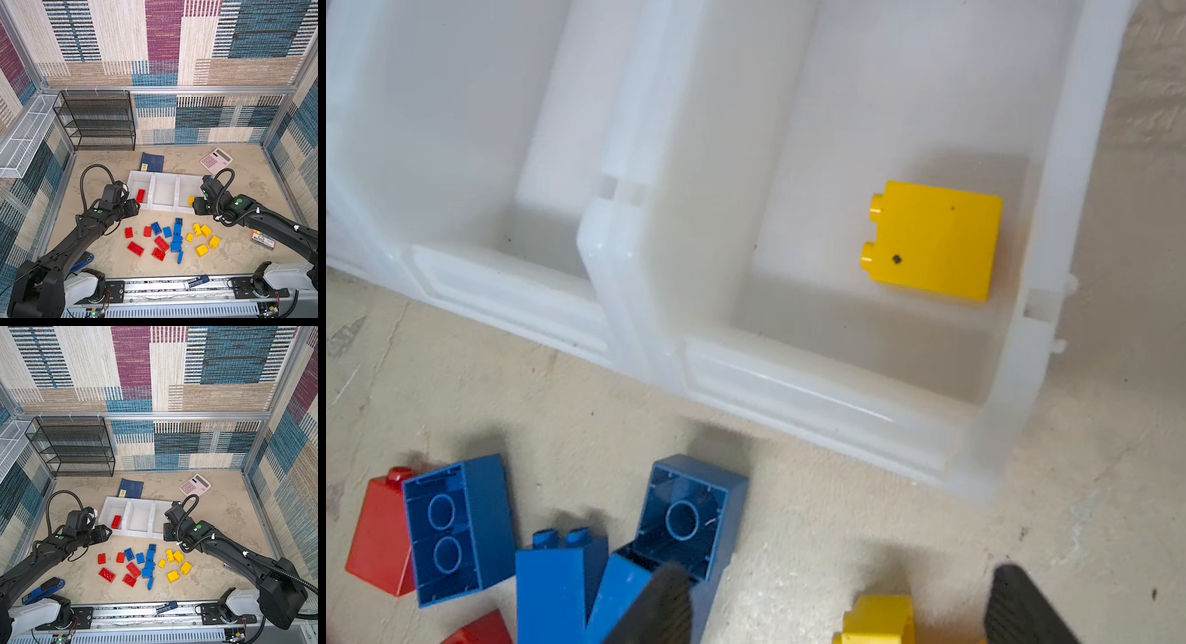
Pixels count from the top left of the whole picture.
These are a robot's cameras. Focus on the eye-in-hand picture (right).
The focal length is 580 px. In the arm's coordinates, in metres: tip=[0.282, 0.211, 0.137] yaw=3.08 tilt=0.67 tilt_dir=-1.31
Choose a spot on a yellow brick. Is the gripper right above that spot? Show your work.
Yellow brick: pixel (932, 241)
Where the gripper would land: (917, 481)
Offset right in the image ≈ 0.010 m
Offset up in the image ≈ 0.076 m
Image right, in the arm's axes = (cos(yaw), sin(yaw)) = (cos(3.08), sin(3.08)) = (-0.998, 0.062)
Image up, in the arm's axes = (-sin(yaw), cos(yaw)) = (-0.062, -0.998)
Move = offset right × image right + offset up × image up = 0.010 × (-0.998, 0.062) + 0.076 × (-0.062, -0.998) = (-0.015, -0.075) m
New position = tip + move = (0.282, 0.211) + (-0.015, -0.075) = (0.267, 0.136) m
Distance to move = √((-0.015)² + (-0.075)²) = 0.076 m
Lined up (within 0.02 m)? 0.076 ≥ 0.02, so no
